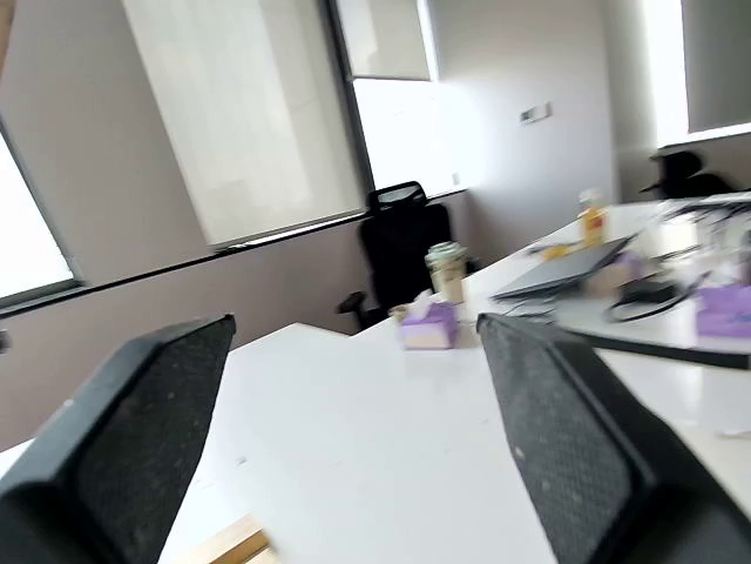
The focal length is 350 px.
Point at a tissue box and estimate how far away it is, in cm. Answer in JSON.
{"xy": [434, 331], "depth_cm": 68.7}
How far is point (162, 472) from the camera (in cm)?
6.9
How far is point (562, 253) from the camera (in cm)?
102.9
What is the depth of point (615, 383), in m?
0.062
